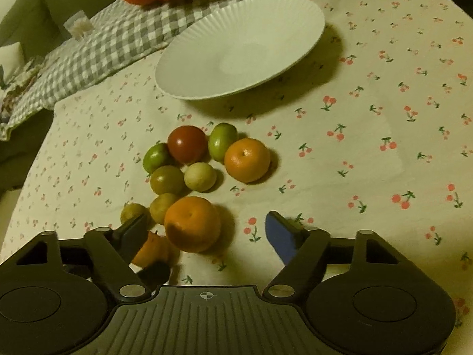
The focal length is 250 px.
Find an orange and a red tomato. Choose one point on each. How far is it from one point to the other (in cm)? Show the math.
Orange: at (193, 223), depth: about 16.6 cm
Red tomato: at (187, 142), depth: about 22.5 cm
Gap across the image: about 5.8 cm
Depth gap = 22.5 - 16.6 = 5.9 cm
Distance = sqrt(gap across the image^2 + depth gap^2) = sqrt(5.8^2 + 5.9^2) = 8.3 cm
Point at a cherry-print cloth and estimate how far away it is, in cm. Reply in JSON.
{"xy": [370, 128], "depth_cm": 17.0}
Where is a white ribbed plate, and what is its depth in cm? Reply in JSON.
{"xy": [253, 39], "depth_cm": 30.3}
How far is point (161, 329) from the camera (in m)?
0.044
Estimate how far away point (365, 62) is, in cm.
20.7
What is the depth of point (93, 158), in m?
0.332
